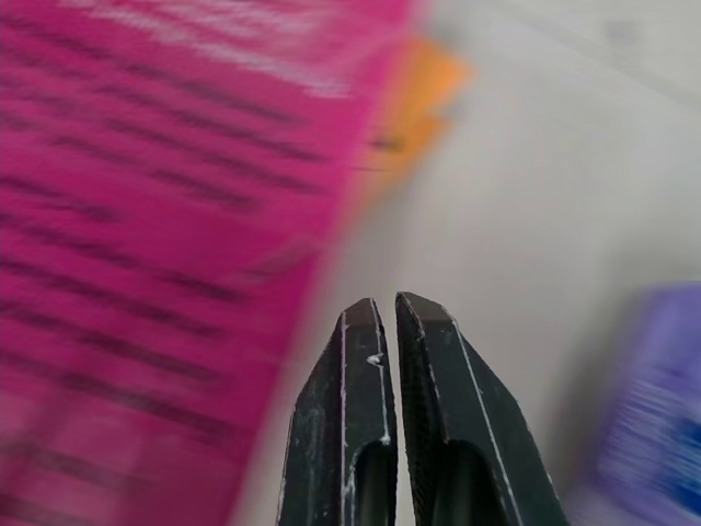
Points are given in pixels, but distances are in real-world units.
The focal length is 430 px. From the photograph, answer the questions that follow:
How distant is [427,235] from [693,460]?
0.350ft

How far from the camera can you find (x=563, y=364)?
0.159 meters

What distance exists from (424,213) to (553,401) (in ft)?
0.273

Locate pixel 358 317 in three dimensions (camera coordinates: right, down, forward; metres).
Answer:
(0.002, 0.010, 0.082)

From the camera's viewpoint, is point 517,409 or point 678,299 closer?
point 517,409

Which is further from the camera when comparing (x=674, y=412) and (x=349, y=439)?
(x=674, y=412)

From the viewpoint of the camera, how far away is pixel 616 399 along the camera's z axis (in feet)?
0.488

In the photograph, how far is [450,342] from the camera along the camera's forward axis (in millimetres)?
73

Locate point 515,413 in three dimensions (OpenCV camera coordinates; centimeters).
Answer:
(2.5, 2.3, 6.4)

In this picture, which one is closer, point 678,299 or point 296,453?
point 296,453

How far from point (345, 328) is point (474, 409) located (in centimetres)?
2.6

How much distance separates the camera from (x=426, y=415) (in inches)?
2.58

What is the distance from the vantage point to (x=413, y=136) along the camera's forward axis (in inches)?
6.06

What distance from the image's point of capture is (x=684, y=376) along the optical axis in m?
0.135

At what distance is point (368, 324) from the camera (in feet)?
0.257

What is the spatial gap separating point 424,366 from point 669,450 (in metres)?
0.110

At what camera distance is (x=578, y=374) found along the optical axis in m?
0.158
